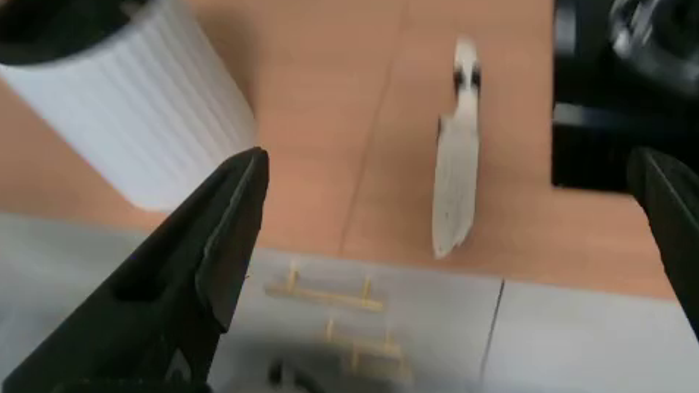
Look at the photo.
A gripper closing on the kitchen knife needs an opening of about 4.0cm.
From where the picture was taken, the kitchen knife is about 43.6cm away.
